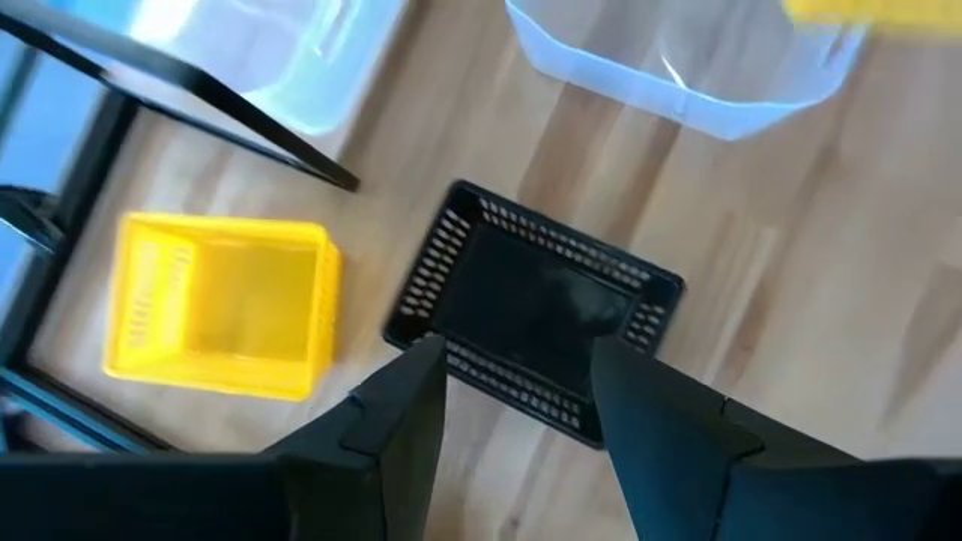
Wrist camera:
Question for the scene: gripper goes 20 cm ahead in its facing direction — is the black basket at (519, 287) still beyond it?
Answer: Yes
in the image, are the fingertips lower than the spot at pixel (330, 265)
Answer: Yes
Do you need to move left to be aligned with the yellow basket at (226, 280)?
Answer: Yes
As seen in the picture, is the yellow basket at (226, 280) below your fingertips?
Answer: No
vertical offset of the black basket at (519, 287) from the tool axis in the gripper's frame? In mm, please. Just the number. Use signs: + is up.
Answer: -75
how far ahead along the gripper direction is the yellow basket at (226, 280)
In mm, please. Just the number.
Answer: 265
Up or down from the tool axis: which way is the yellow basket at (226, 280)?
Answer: down
